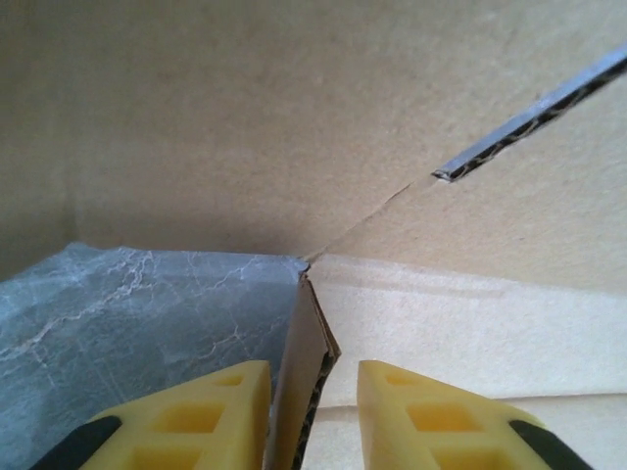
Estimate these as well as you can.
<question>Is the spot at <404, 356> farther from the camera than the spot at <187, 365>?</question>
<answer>Yes</answer>
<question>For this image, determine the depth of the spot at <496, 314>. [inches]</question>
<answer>6.2 in</answer>
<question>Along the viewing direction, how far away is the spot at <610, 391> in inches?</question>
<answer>7.5 in</answer>
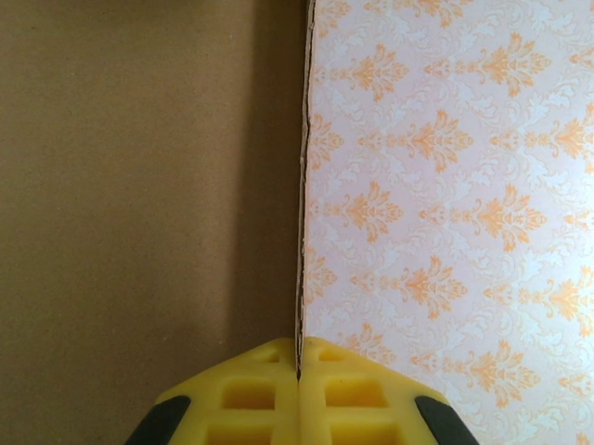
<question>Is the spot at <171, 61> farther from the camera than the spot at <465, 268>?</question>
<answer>No</answer>
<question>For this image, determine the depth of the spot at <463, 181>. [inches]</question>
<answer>13.6 in</answer>
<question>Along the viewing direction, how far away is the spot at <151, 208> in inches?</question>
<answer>6.1 in</answer>
